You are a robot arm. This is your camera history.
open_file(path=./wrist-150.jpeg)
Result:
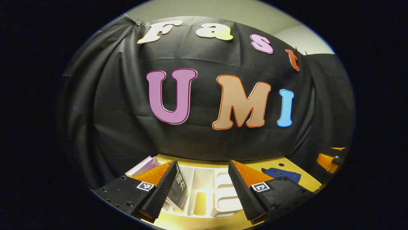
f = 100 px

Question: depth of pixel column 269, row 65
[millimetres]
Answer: 437 millimetres.

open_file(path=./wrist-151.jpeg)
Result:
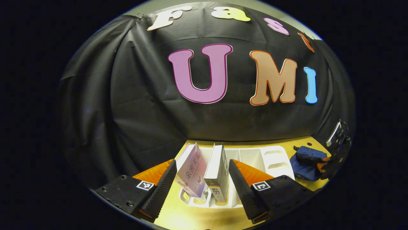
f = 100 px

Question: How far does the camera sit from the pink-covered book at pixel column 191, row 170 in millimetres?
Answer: 251 millimetres.

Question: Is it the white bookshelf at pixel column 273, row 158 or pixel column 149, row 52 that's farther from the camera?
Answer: Pixel column 149, row 52.

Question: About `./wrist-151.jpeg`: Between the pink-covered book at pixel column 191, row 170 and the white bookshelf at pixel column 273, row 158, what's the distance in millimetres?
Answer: 281 millimetres.

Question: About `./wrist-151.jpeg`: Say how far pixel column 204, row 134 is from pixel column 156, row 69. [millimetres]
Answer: 528 millimetres.

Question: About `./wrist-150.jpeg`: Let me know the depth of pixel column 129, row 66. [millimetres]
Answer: 440 millimetres.

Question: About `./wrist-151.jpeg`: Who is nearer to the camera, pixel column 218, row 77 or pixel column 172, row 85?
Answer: Pixel column 218, row 77.

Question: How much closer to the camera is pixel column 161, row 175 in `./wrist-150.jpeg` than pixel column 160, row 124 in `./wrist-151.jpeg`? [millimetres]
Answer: 503 millimetres.

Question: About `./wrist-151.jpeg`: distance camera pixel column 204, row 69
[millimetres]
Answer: 423 millimetres.

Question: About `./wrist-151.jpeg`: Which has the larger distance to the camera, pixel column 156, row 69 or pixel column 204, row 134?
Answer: Pixel column 204, row 134.

